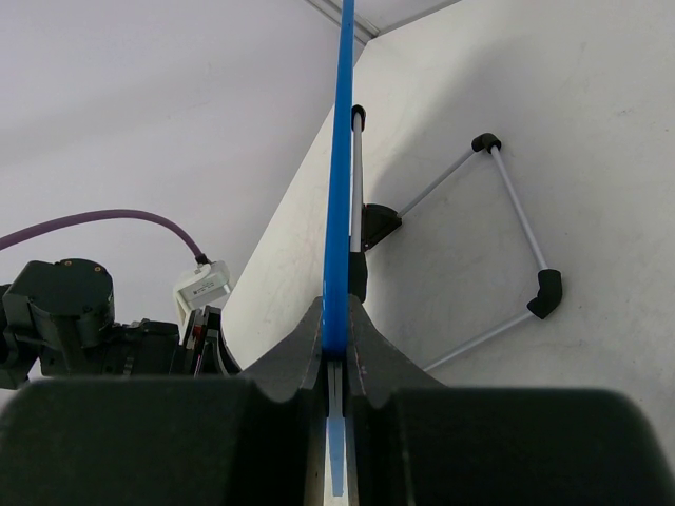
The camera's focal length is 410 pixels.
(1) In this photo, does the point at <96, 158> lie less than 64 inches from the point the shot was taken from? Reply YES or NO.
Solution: YES
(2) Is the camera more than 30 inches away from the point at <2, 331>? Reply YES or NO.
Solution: NO
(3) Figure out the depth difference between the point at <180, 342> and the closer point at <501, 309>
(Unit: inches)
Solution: That's about 5.1 inches.
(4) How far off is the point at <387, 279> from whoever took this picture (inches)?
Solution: The point at <387, 279> sits about 14.0 inches away.
